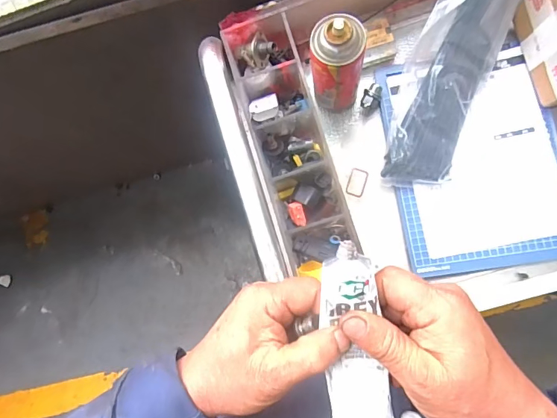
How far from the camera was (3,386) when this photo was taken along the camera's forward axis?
4.631 feet

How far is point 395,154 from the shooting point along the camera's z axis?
1.912 feet

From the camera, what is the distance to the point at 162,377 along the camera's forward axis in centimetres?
28.8

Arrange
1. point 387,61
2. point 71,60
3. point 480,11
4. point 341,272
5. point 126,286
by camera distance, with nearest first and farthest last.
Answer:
point 341,272, point 480,11, point 387,61, point 71,60, point 126,286

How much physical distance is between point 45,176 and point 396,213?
1.222 m

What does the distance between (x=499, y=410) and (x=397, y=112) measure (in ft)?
1.451

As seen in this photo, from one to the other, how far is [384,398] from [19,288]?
1520 millimetres

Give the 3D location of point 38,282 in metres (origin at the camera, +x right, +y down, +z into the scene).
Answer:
(-0.837, 0.256, 1.457)

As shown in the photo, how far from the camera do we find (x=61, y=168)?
139.4 centimetres

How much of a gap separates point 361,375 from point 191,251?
1145mm

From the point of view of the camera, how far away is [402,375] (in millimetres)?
258

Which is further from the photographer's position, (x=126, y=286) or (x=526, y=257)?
(x=126, y=286)

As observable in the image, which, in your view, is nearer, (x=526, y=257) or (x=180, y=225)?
(x=526, y=257)

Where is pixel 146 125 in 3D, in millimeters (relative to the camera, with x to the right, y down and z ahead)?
(-436, -274, 1392)

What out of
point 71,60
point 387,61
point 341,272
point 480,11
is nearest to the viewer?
point 341,272

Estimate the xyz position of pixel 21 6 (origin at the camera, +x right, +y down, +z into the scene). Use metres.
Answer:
(-0.330, -0.260, 0.540)

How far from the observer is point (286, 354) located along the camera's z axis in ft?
0.875

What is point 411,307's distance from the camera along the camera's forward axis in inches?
10.48

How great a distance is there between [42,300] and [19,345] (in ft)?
0.606

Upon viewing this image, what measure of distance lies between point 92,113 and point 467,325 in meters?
1.367

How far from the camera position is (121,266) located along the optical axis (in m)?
1.402

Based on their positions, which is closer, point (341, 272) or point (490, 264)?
point (341, 272)

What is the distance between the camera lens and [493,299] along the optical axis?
56.3cm
